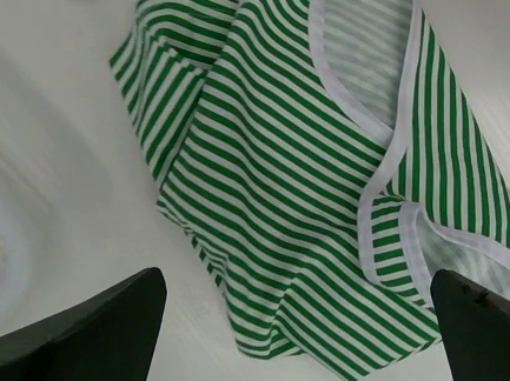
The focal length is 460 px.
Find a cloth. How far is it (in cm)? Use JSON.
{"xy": [310, 179], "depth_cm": 33.4}
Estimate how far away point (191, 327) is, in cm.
36.2
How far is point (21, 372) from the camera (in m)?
0.074
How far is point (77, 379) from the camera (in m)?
0.092
